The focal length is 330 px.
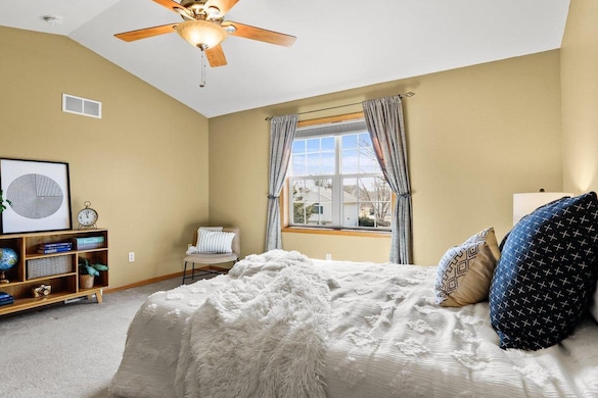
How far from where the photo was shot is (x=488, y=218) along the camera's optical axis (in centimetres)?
322

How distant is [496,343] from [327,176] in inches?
130

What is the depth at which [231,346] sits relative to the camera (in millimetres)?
1258

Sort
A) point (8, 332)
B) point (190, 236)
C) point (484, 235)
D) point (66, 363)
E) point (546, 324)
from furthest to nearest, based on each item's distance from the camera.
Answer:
1. point (190, 236)
2. point (8, 332)
3. point (66, 363)
4. point (484, 235)
5. point (546, 324)

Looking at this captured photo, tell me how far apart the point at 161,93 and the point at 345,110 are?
8.42ft

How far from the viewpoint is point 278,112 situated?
452cm

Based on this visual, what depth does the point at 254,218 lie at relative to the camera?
4709 mm

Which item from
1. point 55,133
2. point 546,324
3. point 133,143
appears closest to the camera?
point 546,324

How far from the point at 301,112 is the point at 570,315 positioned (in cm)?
372

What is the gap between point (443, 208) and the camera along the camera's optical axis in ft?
11.3

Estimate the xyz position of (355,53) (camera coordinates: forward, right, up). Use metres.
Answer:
(3.27, 0.57, 1.47)

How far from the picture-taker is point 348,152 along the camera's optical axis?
165 inches

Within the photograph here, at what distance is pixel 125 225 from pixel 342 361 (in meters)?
3.84

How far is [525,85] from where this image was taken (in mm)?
3020

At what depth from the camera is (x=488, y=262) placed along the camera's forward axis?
1.50 m

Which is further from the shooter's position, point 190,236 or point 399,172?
point 190,236

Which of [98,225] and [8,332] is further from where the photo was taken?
[98,225]

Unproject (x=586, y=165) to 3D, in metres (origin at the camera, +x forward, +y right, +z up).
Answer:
(2.17, 1.91, 0.22)

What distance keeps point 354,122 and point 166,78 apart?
2464mm

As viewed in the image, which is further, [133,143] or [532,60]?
[133,143]

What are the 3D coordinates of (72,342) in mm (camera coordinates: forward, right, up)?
(2606, -1812, -1145)

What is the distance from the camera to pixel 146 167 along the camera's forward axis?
437cm

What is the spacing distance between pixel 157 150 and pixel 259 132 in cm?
142
